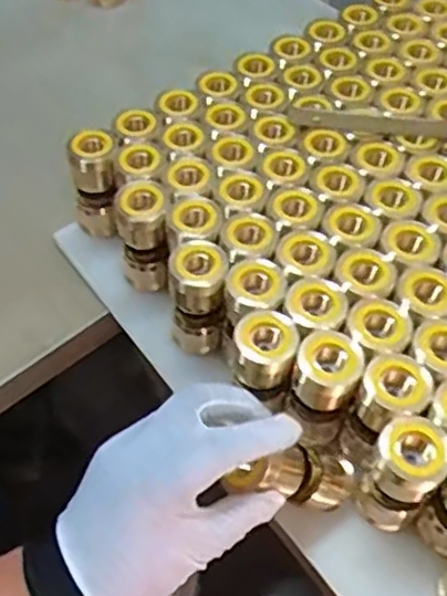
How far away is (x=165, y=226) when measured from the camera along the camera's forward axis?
0.490 meters

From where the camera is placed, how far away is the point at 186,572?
36.7 cm

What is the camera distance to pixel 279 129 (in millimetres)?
547

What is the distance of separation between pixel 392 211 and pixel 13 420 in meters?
0.820

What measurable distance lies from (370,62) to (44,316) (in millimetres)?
355

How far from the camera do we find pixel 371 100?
57.4 cm

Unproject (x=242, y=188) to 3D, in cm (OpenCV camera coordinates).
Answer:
(1.4, -8.1, 50.3)

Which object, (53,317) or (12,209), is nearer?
(53,317)

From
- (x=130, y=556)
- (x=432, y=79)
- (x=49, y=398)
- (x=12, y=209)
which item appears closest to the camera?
(x=130, y=556)

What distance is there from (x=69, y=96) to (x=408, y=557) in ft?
1.744

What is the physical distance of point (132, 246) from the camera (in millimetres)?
510

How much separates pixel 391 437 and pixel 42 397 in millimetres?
836

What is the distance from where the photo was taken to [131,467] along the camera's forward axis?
0.370 meters

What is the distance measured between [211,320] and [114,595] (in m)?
0.208

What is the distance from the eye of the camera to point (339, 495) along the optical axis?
432 millimetres

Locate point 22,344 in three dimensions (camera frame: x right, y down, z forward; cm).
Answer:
(-15.6, 3.6, 51.5)

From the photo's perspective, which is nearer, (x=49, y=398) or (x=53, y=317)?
(x=53, y=317)

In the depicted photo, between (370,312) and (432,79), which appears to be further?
(432,79)

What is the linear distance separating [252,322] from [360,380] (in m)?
0.074

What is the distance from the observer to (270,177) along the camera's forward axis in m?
0.522

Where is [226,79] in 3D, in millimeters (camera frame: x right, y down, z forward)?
(2, -185, 572)

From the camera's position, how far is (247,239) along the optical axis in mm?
485

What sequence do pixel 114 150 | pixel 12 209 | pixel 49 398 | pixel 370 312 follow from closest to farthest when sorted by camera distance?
1. pixel 370 312
2. pixel 114 150
3. pixel 12 209
4. pixel 49 398
